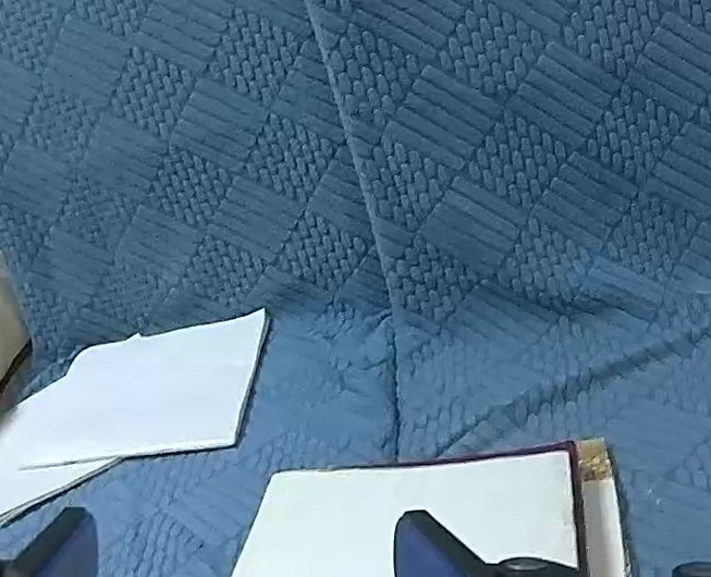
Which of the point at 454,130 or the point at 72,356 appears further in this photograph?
the point at 72,356

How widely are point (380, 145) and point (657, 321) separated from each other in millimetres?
228

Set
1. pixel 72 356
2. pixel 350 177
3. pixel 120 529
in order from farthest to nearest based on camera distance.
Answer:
1. pixel 72 356
2. pixel 350 177
3. pixel 120 529

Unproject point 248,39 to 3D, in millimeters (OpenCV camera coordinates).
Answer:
(-73, -180, 562)

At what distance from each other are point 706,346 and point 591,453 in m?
0.13

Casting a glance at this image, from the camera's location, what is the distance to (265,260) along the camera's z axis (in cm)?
64.5

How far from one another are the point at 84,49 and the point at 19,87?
7.0 centimetres

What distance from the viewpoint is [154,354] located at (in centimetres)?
66.4

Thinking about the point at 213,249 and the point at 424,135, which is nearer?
the point at 424,135

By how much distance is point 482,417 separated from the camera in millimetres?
496

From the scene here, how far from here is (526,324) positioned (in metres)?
0.57

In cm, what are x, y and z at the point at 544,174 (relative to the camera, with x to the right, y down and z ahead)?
(13.2, -8.0, 55.0)

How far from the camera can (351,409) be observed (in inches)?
21.53

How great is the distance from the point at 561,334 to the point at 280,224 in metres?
0.23

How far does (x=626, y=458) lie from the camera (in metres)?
0.45

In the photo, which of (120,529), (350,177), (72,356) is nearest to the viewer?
(120,529)

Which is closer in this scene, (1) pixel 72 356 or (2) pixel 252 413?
(2) pixel 252 413

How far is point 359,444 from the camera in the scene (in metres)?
0.52

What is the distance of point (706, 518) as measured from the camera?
39.4 cm

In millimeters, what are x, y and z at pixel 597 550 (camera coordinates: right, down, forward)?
(127, 131, 389)

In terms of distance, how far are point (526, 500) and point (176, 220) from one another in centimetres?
37.8

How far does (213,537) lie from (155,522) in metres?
0.05

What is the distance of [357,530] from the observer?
0.39 m
